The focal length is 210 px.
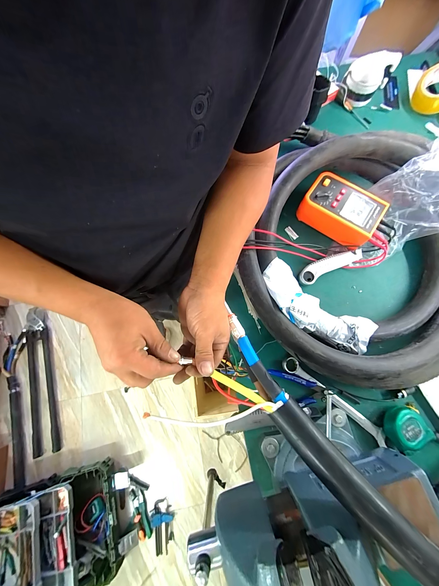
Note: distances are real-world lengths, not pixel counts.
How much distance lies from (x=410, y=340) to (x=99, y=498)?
55.63 inches

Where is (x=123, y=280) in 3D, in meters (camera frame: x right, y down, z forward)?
(-0.124, -0.017, 0.270)

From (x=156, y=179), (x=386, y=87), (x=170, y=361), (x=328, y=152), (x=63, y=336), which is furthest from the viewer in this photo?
(x=63, y=336)

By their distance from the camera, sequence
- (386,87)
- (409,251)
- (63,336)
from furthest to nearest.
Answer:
(63,336) → (386,87) → (409,251)

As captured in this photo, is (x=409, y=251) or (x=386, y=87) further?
(x=386, y=87)

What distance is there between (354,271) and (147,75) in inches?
19.58

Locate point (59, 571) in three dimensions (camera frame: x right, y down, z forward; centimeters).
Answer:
(-69.2, 120.4, 91.1)

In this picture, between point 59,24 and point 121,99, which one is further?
point 121,99

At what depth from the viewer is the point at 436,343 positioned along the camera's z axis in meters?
0.376

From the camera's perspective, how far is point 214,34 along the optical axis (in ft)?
0.459

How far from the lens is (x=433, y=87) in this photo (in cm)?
61.4

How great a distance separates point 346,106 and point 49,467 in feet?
6.553

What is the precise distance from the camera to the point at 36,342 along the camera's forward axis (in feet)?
4.148

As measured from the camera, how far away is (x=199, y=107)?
0.168m

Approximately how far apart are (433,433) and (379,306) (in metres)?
0.233

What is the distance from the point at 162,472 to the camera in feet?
3.689

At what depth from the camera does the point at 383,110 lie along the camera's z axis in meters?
0.618

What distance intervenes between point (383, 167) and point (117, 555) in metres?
1.749

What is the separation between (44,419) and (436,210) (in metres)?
1.819

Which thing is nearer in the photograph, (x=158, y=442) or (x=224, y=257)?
(x=224, y=257)

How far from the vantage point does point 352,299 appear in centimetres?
45.8

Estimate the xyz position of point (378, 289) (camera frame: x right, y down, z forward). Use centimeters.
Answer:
(35.0, -0.8, 46.3)

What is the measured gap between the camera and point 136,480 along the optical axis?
3.608ft
